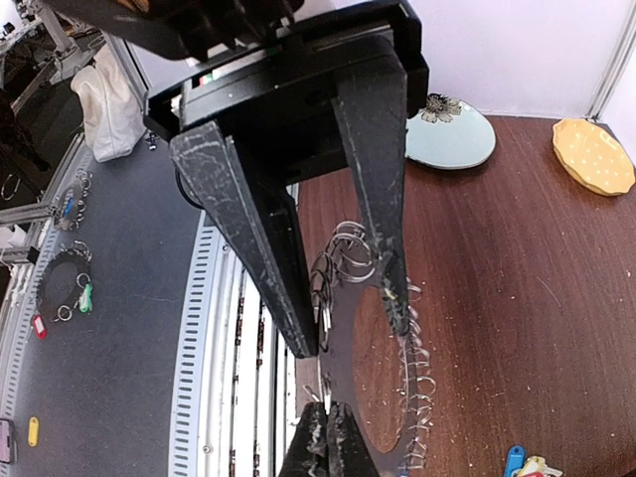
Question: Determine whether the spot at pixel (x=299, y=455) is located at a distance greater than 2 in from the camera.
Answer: yep

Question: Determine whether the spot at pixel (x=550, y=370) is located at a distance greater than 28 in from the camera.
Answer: nope

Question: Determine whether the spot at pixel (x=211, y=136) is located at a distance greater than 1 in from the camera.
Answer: yep

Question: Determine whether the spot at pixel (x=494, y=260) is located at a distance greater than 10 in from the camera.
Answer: yep

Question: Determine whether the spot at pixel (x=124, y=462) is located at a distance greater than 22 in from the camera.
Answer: nope

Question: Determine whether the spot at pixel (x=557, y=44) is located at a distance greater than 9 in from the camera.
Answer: yep

